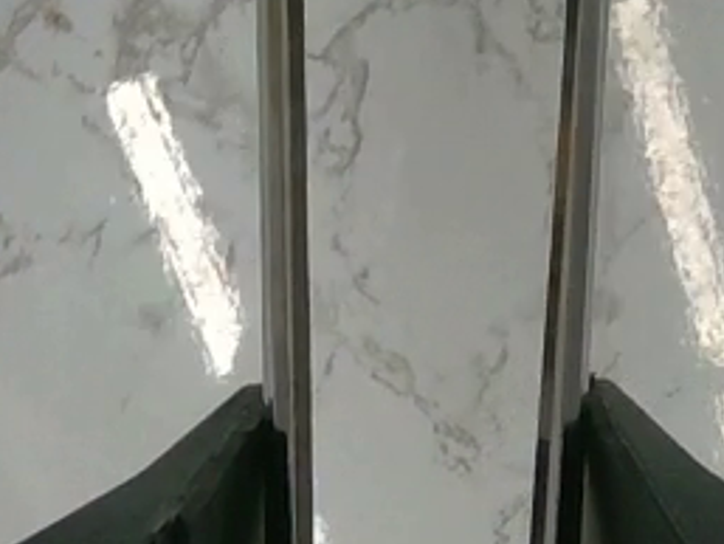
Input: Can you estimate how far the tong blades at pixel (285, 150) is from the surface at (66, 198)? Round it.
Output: About 6cm, straight-line.
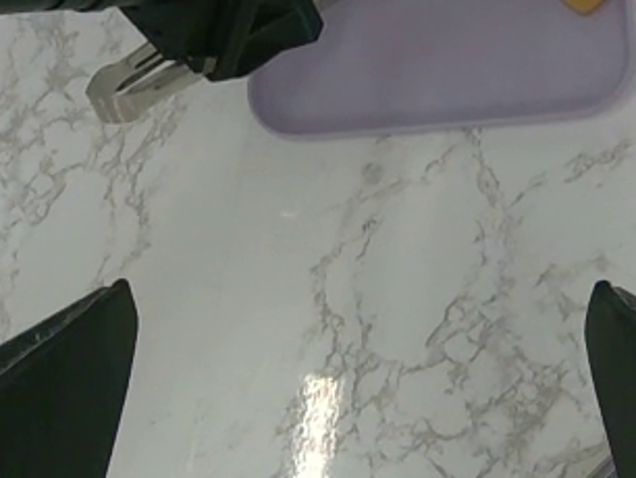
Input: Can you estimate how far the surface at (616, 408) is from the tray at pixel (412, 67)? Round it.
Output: About 36cm, straight-line.
